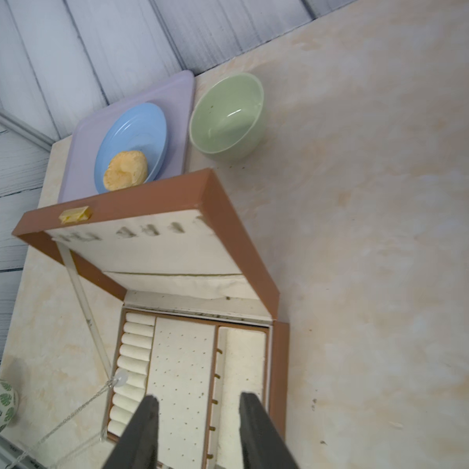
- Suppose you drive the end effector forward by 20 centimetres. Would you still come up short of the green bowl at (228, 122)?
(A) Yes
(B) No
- A
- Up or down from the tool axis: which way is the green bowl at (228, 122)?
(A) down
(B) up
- B
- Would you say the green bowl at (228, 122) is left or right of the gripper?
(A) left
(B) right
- B
